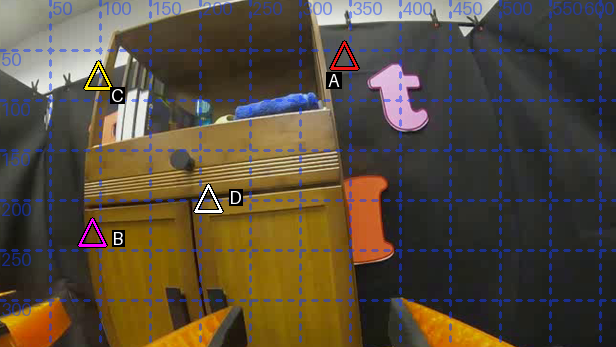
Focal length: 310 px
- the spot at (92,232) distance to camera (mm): 541
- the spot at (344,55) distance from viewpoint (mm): 1113
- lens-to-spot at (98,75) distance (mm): 1195
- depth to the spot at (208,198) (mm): 556
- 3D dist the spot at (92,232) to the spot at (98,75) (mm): 1123
